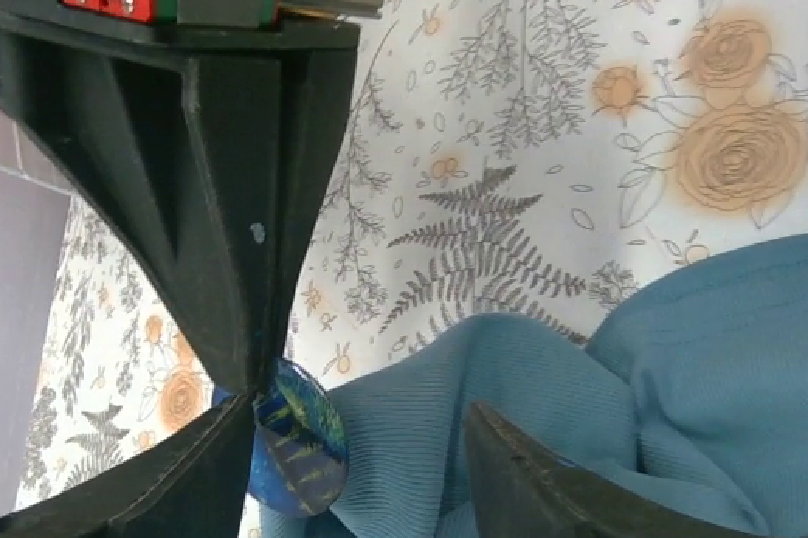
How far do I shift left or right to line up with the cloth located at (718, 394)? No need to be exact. 12 centimeters to the right, approximately.
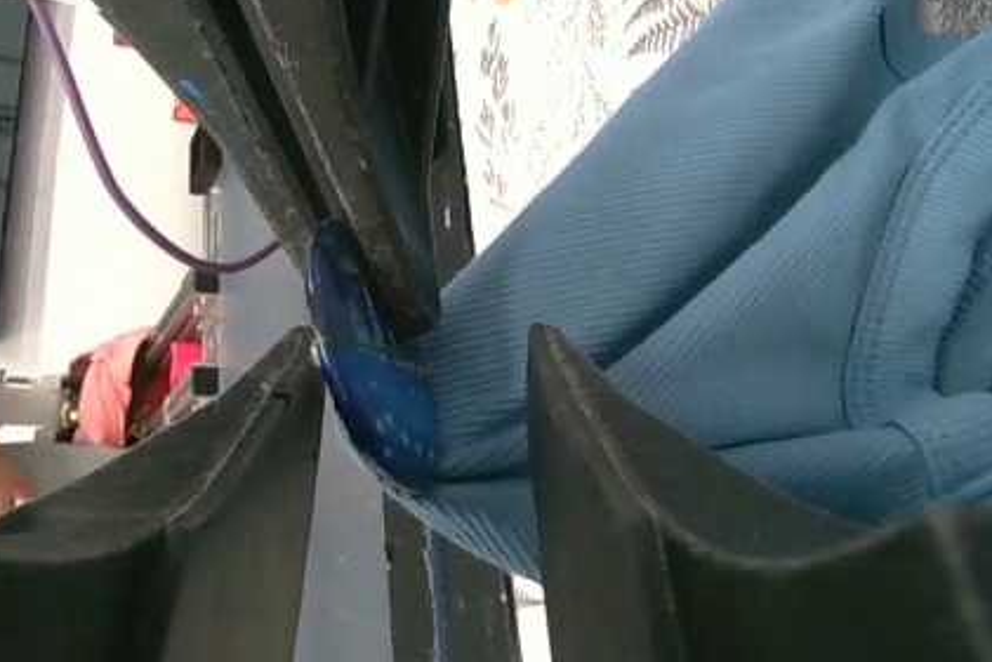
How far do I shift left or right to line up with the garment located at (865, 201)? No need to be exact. 10 centimeters to the right, approximately.
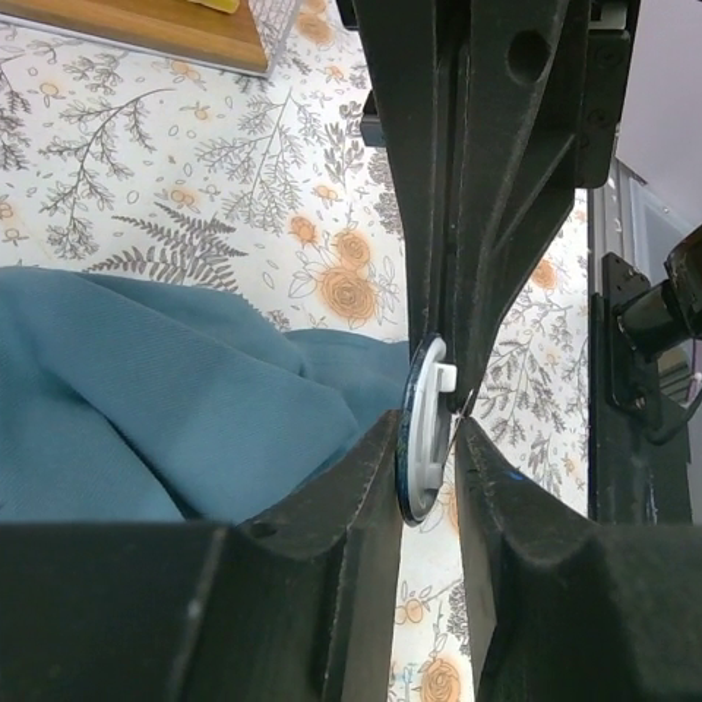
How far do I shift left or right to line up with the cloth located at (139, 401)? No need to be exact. 12 centimeters to the left, approximately.
